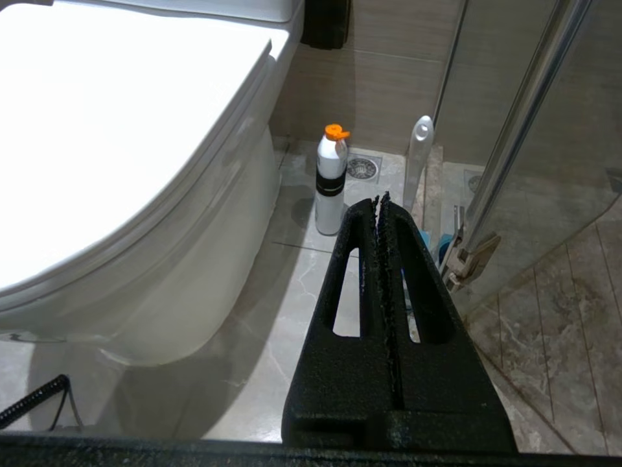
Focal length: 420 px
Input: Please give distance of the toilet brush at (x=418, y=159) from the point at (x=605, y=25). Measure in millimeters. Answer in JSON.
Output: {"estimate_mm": 259}
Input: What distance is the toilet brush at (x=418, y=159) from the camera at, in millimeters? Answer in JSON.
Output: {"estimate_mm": 538}
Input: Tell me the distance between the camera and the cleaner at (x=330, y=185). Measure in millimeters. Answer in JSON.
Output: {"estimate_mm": 781}
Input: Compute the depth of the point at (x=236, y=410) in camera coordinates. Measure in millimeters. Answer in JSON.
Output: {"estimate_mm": 667}
